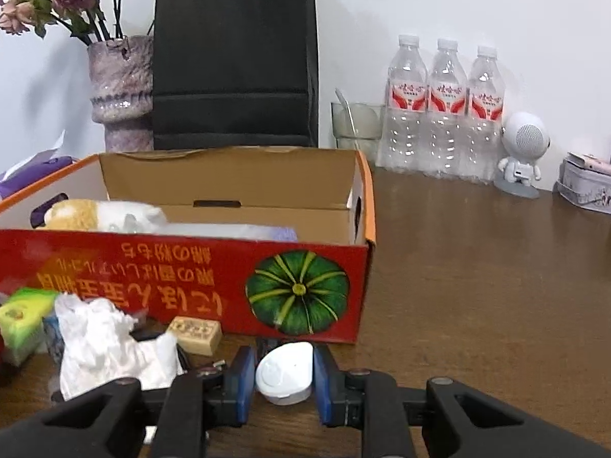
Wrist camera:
1. Picture this frame reflected across its vertical center line. On which side of the white figurine, right or left, does the plush toy land?
Right
2. To decrease the gap between the white figurine and the plush toy by moving only the white figurine, do I sweep it right or left in the image?
Left
3. Discarding the one that sits lower in the picture, which of the plush toy or the small wooden block @ (194, 333) is kept?
The plush toy
